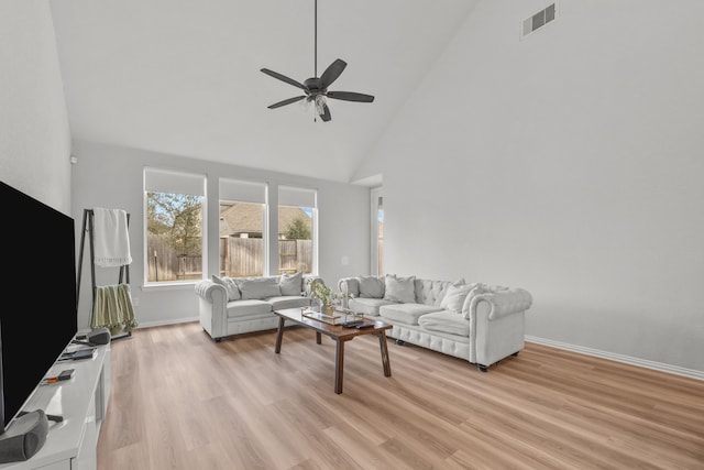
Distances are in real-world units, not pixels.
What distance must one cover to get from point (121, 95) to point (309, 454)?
474 centimetres

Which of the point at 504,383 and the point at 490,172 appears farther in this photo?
the point at 490,172

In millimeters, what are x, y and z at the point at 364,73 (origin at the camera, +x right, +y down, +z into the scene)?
(204, -2608, 5273)

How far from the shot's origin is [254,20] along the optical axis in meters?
3.97

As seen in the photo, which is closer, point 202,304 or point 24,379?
point 24,379

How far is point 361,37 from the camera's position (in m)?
4.75

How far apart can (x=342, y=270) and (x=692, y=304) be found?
18.4 feet

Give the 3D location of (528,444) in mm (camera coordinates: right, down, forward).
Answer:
(1175, 1391, 2176)

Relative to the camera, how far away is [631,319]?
368cm

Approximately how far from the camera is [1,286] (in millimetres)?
1163

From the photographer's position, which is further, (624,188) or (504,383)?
(624,188)

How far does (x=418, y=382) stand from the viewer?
124 inches

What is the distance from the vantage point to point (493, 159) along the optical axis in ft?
16.3

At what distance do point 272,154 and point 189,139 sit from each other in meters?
1.39

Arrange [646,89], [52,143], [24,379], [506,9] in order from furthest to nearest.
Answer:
[506,9] → [646,89] → [52,143] → [24,379]

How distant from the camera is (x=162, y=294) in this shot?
5.27 metres

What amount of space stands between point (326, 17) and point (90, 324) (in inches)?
195

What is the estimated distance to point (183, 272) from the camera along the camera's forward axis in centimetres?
555

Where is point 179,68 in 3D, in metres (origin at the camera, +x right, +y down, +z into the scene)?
(-2.19, -2.12, 4.16)

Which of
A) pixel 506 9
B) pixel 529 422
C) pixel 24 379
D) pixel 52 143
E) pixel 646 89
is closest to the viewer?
pixel 24 379

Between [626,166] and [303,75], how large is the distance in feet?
14.1

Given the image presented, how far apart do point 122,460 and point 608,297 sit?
4.85m

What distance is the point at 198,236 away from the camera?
5699mm
